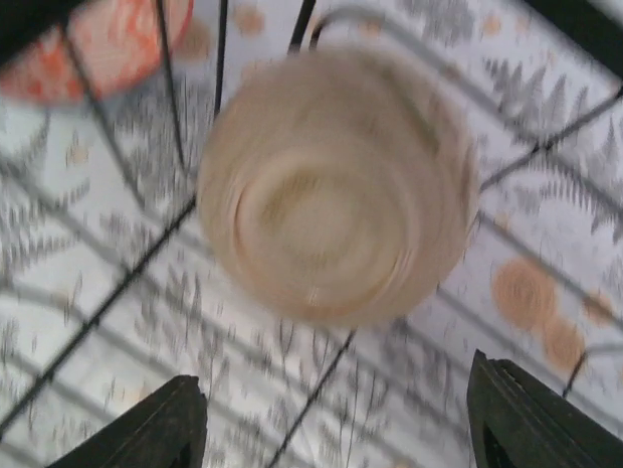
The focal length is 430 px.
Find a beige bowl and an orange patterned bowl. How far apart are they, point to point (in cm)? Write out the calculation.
Beige bowl: at (338, 198), depth ≈ 12.8 cm
Orange patterned bowl: at (113, 25), depth ≈ 22.4 cm
Difference in the image plane ≈ 15.4 cm
Depth difference = 22.4 − 12.8 = 9.6 cm
Total distance = √(difference in the image plane² + depth difference²) = √(15.4² + 9.6²) = 18.1 cm
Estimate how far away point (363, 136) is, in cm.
12.9
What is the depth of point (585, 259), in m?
0.28
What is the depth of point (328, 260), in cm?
13.5
